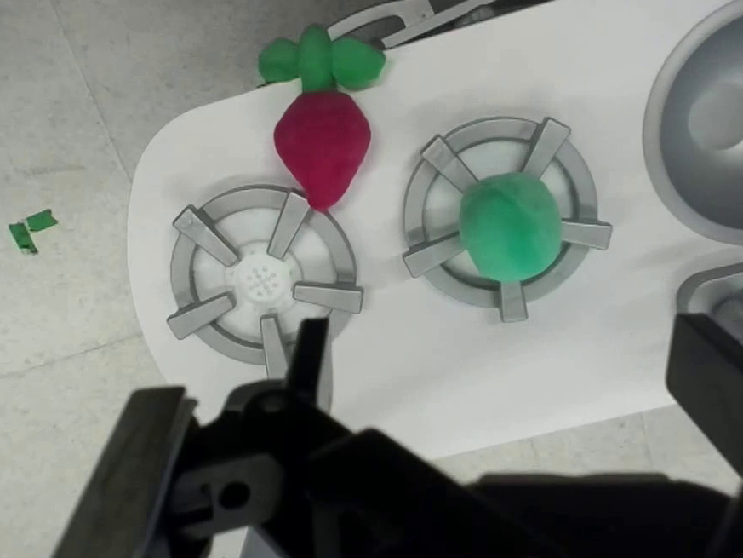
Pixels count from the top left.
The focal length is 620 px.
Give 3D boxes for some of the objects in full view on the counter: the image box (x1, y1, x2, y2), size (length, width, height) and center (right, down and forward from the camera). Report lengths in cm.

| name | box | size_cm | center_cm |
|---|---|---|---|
| red plush radish | [260, 26, 385, 211] | [10.5, 7.6, 4.5] | [-2.4, -10.6, 39.5] |

